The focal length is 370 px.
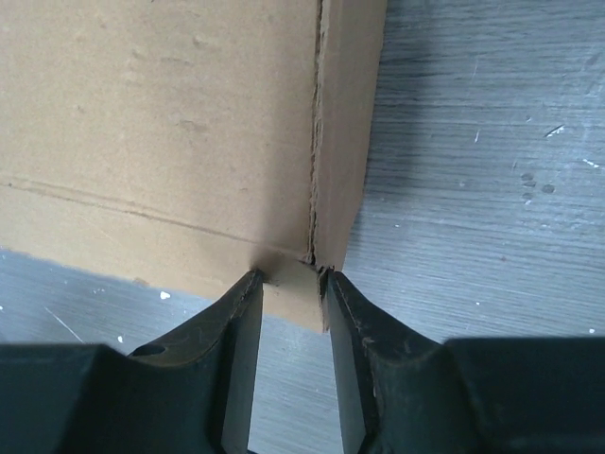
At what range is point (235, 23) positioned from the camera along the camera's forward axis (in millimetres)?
111

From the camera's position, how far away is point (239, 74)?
117 mm

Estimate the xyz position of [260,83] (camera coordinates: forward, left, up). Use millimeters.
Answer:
(115, 12, 46)

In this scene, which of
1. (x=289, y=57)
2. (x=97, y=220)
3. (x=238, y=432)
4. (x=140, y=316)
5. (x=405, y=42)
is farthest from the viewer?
(x=140, y=316)

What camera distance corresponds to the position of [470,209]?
158 millimetres

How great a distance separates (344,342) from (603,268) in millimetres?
129

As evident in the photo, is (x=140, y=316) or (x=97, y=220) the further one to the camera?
(x=140, y=316)

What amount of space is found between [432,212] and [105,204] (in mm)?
146

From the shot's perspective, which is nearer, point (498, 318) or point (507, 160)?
point (507, 160)

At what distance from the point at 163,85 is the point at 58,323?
350mm

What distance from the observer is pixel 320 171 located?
121 mm

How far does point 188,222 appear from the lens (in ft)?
0.493

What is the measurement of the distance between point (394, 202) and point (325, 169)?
0.199ft

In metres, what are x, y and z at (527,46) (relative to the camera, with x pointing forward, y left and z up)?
(0.123, -0.077, 0.062)

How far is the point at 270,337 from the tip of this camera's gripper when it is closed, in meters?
0.120

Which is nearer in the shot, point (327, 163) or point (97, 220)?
point (327, 163)

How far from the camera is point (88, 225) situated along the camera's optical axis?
6.85 inches

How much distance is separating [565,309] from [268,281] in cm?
13.4

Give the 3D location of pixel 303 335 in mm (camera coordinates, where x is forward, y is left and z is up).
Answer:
(241, -4, -67)

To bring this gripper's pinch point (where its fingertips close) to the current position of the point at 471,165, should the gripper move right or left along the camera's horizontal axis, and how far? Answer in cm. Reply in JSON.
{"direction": "right", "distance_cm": 7.2}

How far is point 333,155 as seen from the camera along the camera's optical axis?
121 mm

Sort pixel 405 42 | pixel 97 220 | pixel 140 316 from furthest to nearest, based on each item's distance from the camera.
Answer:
pixel 140 316 → pixel 97 220 → pixel 405 42

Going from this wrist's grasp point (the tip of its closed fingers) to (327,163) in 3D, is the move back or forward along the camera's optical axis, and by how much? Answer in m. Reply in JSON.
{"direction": "back", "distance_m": 0.029}

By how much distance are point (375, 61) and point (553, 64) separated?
0.193ft

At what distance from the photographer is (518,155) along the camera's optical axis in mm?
140

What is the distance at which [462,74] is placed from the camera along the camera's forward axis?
0.438 ft

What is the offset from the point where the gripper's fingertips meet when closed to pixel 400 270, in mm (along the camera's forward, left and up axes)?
(38, -54, -2)
